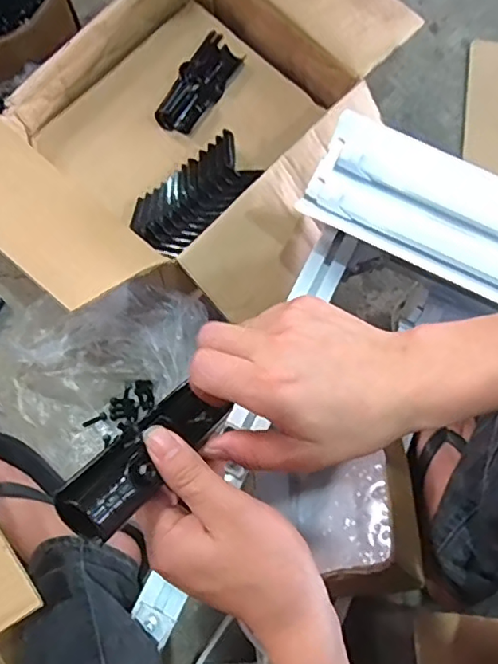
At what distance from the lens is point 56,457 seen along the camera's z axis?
2.169 feet

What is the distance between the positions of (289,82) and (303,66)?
26mm

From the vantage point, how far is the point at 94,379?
69.2 cm

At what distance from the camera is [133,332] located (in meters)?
0.686

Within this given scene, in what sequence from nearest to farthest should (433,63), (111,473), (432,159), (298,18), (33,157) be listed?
(111,473), (432,159), (33,157), (298,18), (433,63)

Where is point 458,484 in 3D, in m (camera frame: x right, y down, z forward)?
(0.201, 0.148, 0.525)

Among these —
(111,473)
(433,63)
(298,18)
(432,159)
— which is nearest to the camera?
(111,473)

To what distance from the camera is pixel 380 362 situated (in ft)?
0.967

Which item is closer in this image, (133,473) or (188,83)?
(133,473)

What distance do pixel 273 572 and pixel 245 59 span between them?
0.700 metres

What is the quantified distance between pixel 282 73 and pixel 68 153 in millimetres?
304

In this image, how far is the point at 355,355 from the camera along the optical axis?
29.4 centimetres

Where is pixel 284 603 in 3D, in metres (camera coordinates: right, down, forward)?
(0.018, 0.134, 0.260)

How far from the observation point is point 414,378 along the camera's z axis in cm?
28.9

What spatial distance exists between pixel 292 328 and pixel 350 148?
34.1 centimetres

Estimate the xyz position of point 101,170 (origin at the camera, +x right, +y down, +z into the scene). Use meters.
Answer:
(-0.179, -0.191, 0.704)

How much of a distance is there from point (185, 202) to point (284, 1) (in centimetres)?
27.4

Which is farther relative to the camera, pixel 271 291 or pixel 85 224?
pixel 271 291

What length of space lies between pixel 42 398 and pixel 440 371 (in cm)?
53.9

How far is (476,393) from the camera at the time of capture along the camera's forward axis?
0.287 meters

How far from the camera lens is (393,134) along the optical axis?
0.590 m

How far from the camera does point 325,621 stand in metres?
0.264

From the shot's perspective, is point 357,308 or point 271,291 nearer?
point 271,291
